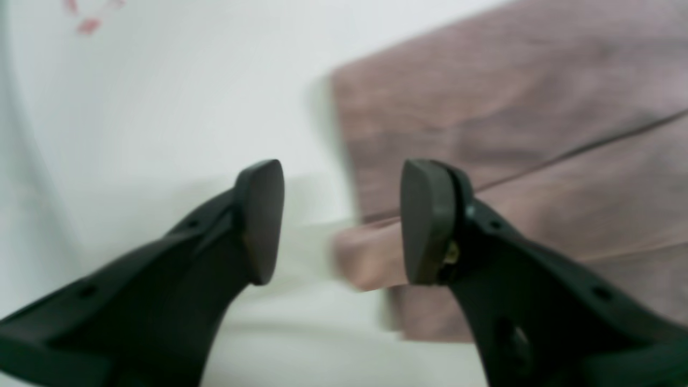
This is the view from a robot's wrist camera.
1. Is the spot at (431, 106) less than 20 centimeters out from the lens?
yes
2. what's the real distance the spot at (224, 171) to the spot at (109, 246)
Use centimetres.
19.0 centimeters
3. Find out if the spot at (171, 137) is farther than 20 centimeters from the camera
yes
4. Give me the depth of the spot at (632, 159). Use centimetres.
13.8 centimeters
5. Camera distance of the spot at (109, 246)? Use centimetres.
31.0 centimeters
